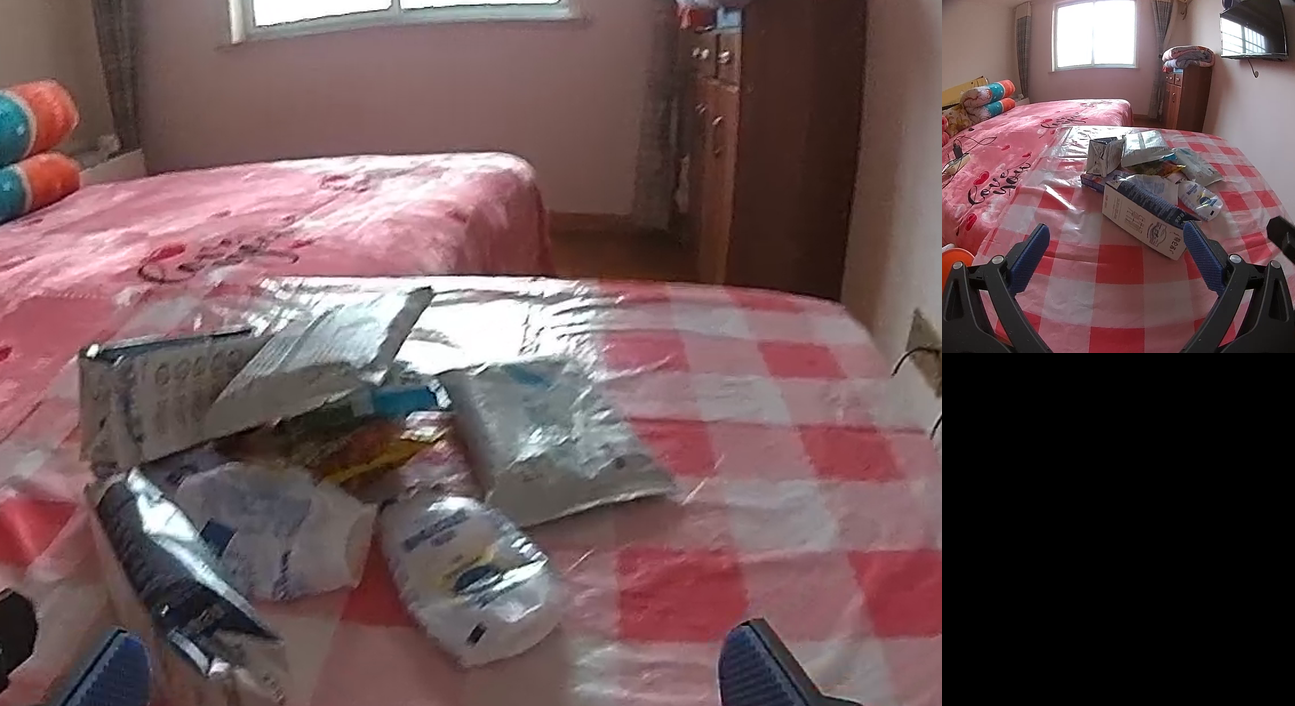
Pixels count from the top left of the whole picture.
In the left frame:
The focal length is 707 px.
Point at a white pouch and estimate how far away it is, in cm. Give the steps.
Location: (464, 572)
Opposite edges: (402, 605), (532, 539)
Size in the image = sqrt((532 - 402)^2 + (605 - 539)^2) = 146 px
True size ≈ 5.9 cm
Distance = focal length * true size / size in the image = 707 * 5.9 / 146 = 28.6 cm
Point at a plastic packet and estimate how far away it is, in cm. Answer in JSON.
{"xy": [554, 440], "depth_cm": 34.6}
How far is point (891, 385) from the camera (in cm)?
40.0
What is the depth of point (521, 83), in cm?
238.0
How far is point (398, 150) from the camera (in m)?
2.608
